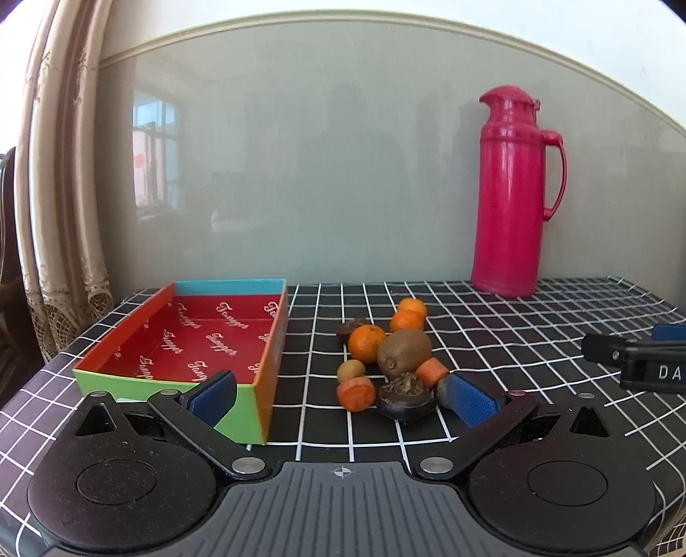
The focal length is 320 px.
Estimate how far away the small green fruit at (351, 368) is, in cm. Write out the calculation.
Real size ~ 2.7 cm
Edge pixels: (336, 374), (363, 365)
Apparent size = sqrt((363 - 336)**2 + (374 - 365)**2) = 28 px
Distance from the camera = focal length * real size / apparent size = 320 * 2.7 / 28 = 30.9 cm
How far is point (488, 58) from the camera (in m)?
0.481
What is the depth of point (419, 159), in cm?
56.1
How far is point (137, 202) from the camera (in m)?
0.558
